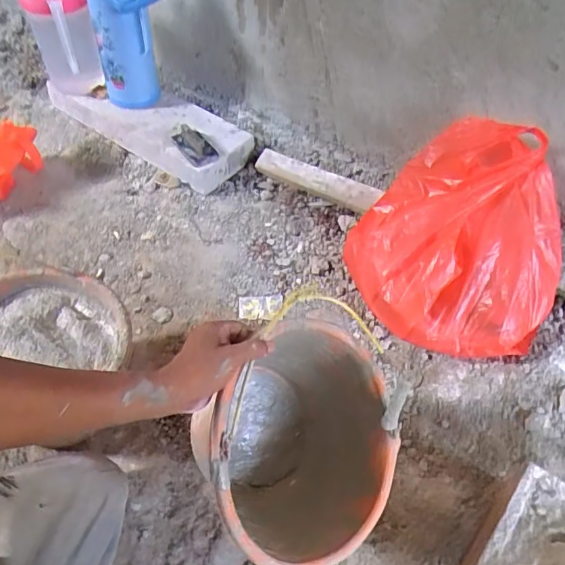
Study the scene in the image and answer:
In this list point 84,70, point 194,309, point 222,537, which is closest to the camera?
point 222,537

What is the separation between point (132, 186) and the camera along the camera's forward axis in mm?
1315

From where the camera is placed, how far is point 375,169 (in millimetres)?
1215

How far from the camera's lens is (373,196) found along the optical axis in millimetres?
1114

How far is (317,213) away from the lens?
46.04 inches

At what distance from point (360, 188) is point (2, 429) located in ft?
2.98

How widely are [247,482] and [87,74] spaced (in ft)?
4.22

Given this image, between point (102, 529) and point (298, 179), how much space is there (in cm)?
89.3

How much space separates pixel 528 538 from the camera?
61.1 centimetres

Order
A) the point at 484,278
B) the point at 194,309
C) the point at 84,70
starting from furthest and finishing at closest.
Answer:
the point at 84,70
the point at 194,309
the point at 484,278

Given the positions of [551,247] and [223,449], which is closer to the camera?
[223,449]

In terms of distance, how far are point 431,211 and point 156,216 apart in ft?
2.27

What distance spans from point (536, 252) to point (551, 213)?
0.246 feet

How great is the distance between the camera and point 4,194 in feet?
4.12

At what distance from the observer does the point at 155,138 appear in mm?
1326

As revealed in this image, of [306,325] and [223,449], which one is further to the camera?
[306,325]

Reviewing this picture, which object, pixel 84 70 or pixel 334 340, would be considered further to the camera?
pixel 84 70

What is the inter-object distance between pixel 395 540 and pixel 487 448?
0.21 metres

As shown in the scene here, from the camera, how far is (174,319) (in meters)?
0.97

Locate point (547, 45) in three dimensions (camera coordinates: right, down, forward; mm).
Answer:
(437, -390, 785)

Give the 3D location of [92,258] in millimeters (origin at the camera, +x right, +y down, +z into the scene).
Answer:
(-451, -57, 1130)

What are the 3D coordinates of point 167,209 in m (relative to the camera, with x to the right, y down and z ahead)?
(-0.301, -0.190, 1.245)

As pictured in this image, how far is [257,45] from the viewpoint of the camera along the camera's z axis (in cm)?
146.1
